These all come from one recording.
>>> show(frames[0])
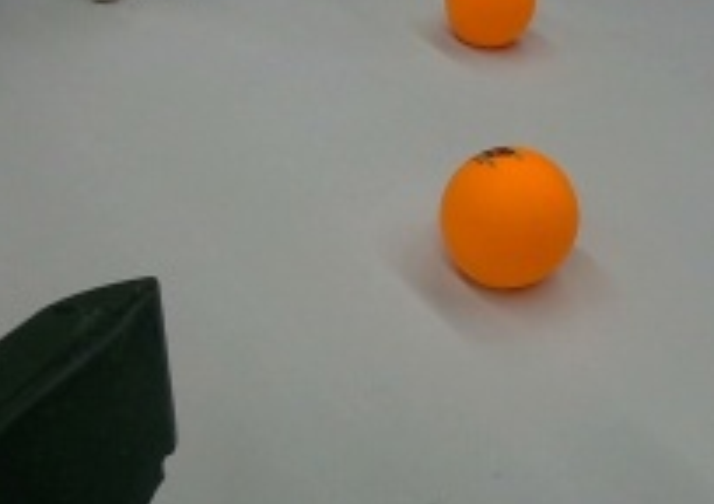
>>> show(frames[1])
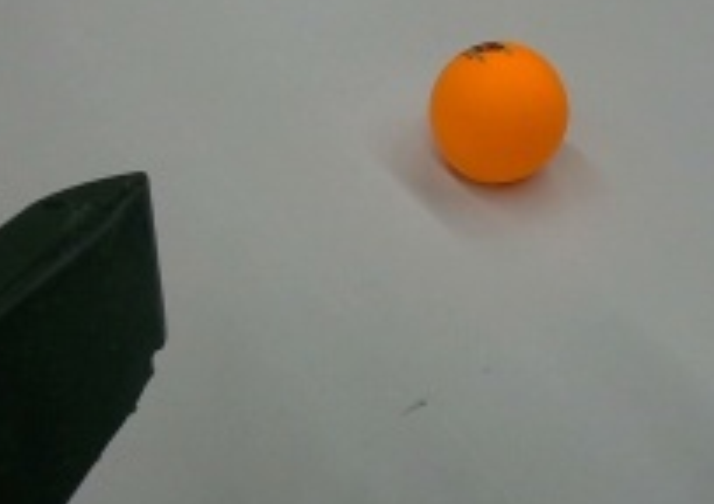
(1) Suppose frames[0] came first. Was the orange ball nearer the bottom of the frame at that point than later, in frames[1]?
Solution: yes
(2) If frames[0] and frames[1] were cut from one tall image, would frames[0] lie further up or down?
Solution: up
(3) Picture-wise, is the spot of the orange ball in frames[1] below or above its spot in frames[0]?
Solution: above
